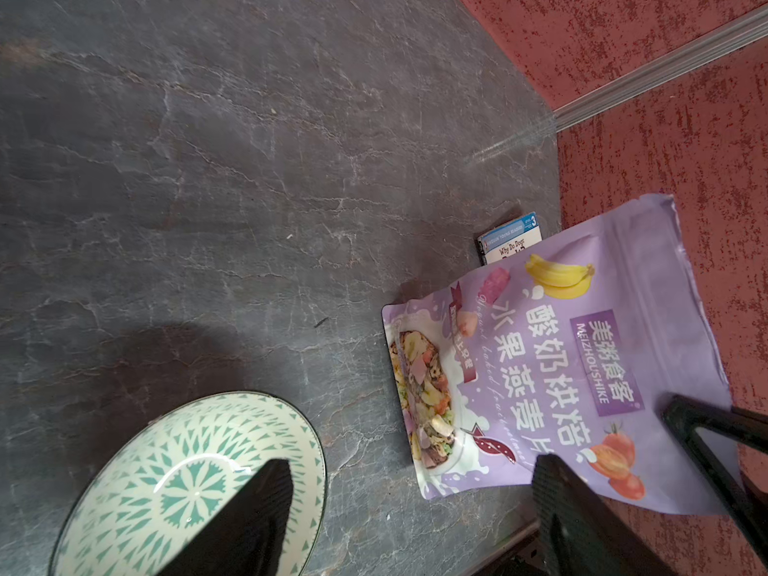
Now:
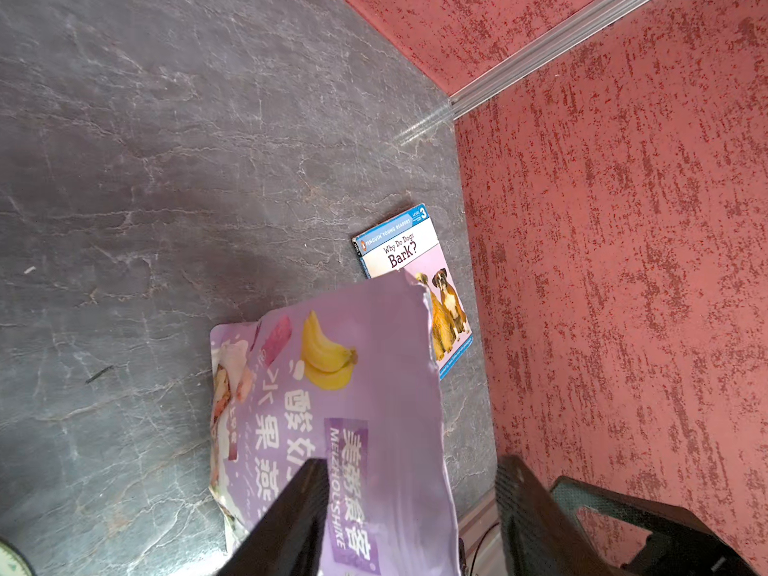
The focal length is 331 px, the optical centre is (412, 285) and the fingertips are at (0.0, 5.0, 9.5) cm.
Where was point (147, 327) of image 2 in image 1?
[348, 291]
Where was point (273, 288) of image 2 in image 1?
[422, 273]
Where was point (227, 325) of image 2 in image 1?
[394, 305]
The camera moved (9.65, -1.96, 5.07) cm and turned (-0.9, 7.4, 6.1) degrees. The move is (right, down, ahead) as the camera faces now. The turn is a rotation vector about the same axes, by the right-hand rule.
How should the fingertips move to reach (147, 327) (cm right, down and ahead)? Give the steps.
Match in image 1: (348, 291)
Lens distortion: small
Without the rotation = (348, 291) rotated by (0.9, -7.4, -6.1) degrees = (303, 295)
Disparity in x = 303 - 147 = 156 px
Pixels from centre = 303 - 412 = -109 px
Depth = (focal length × move right - pixels from centre × move ahead) / disparity = (331 × 9.65 - (-109) × 5.07) / 156 = (3194.15 - (-552.63)) / 156 = 3746.78 / 156 = 24.0 cm
Right of the camera ≈ -19.3 cm
Down from the camera ≈ 2.9 cm
Offset = (right, down, depth) - fingertips = (-19.3, 2.9, 24.0) - (0.0, 5.0, 9.5) = (-19.3, -2.1, 14.5) cm
Is that point where the fingertips would close? no
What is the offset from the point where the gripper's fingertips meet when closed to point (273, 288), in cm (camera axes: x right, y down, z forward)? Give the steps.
Match in image 1: (422, 273)
Lens distortion: small
Without the rotation = (422, 273) rotated by (0.9, -7.4, -6.1) degrees = (378, 269)
Disparity in x = 378 - 273 = 105 px
Pixels from centre = 378 - 412 = -34 px
Depth = (focal length × move right - pixels from centre × move ahead) / disparity = (331 × 9.65 - (-34) × 5.07) / 105 = (3194.15 - (-172.38)) / 105 = 3366.53 / 105 = 32.1 cm
Right of the camera = (x - centre x) × depth / focal length = (273 - 412) × 32.1 / 331 = -13.5 cm
Down from the camera = (y - centre y) × depth / focal length = (288 - 285) × 32.1 / 331 = 0.3 cm
Offset = (right, down, depth) - fingertips = (-13.5, 0.3, 32.1) - (0.0, 5.0, 9.5) = (-13.5, -4.7, 22.6) cm
Is that point where the fingertips would close? no
